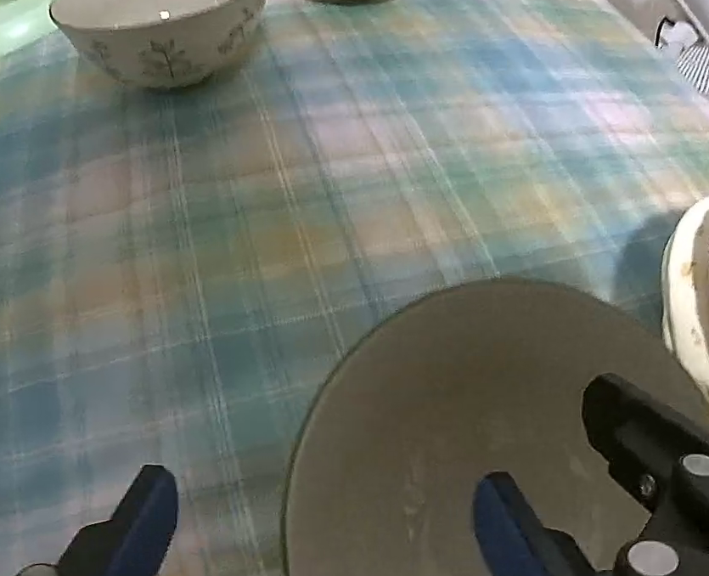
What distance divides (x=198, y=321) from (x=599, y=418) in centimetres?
15.3

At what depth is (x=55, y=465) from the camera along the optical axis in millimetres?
164

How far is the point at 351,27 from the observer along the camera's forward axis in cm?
33.3

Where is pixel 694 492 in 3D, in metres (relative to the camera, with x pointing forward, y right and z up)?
(0.065, 0.055, -0.031)

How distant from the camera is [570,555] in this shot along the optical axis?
0.07 metres

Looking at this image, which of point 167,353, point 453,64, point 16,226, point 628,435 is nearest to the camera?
point 628,435

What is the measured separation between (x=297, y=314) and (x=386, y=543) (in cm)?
11.4

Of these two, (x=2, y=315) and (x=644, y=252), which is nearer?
(x=2, y=315)

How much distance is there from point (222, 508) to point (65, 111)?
9.85 inches

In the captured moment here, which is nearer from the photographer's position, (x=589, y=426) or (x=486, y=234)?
(x=589, y=426)

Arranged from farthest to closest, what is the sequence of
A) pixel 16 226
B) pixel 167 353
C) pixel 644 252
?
pixel 644 252
pixel 16 226
pixel 167 353

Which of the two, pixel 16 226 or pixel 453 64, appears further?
pixel 453 64

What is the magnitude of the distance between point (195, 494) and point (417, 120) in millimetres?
221

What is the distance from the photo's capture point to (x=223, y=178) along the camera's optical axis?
0.805ft

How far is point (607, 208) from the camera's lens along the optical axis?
0.858 feet

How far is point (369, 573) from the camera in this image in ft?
0.34

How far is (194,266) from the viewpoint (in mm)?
217

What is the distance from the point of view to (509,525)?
83 mm

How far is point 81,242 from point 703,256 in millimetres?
279

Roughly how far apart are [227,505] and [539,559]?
0.406 feet

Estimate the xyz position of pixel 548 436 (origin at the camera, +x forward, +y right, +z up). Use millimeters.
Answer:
(132, 53, -39)

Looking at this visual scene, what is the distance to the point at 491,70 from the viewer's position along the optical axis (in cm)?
31.9

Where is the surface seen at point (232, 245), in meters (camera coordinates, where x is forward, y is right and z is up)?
(0.224, -0.053, 0.019)
